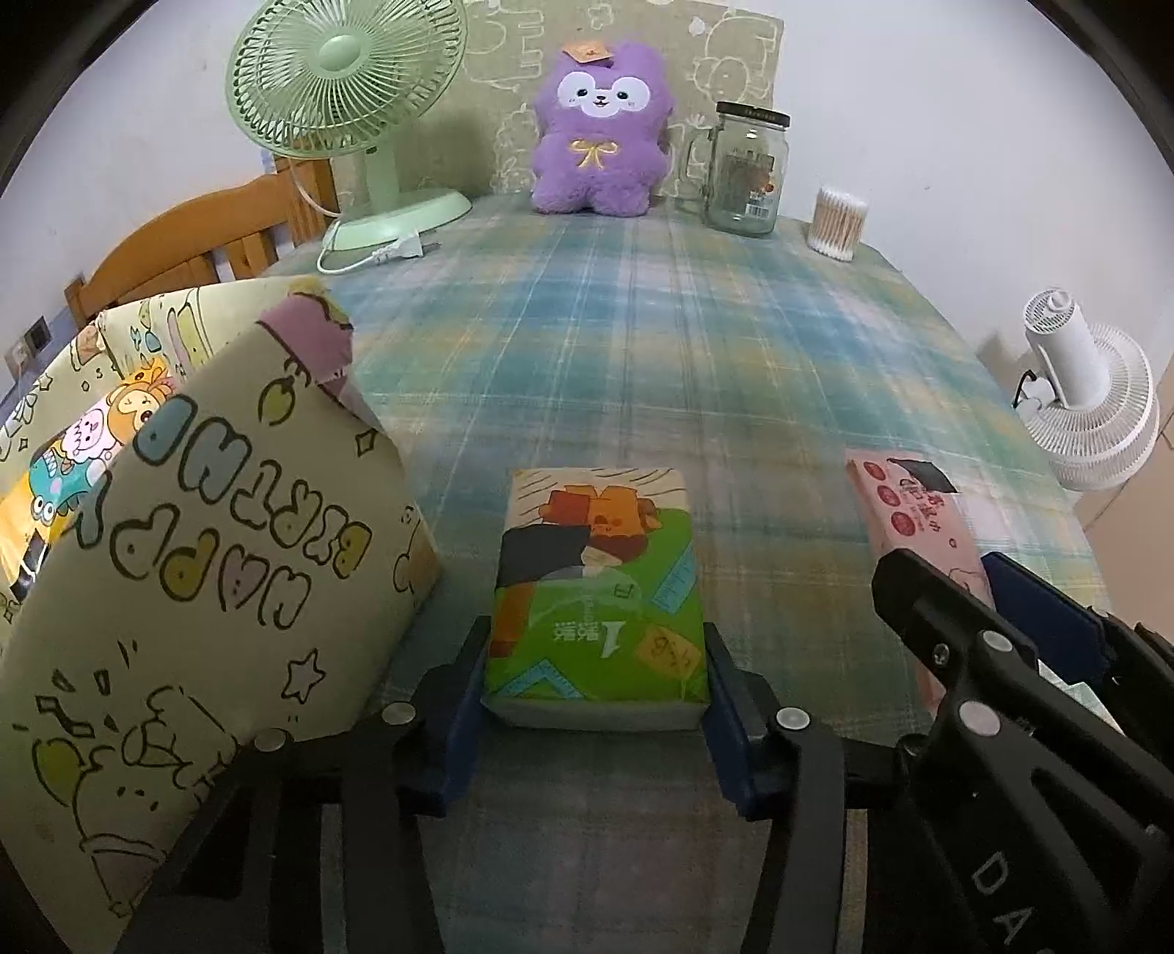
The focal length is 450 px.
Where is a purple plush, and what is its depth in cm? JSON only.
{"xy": [597, 132], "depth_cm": 31.2}
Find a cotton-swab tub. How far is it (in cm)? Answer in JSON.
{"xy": [836, 220], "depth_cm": 33.1}
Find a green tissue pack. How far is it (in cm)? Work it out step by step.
Location: (595, 594)
Endpoints: (493, 598), (701, 601)
Size in the image = √((701 − 493)² + (601 − 598)²) = 208 px
Physical size ≈ 5.0 cm
Depth = focal length × physical size / size in the image = 450 × 5.0 / 208 = 10.8 cm
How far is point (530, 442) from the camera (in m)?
0.17
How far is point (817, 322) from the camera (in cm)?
25.0
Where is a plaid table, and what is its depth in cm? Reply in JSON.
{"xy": [660, 353], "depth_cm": 21.4}
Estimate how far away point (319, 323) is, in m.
0.06
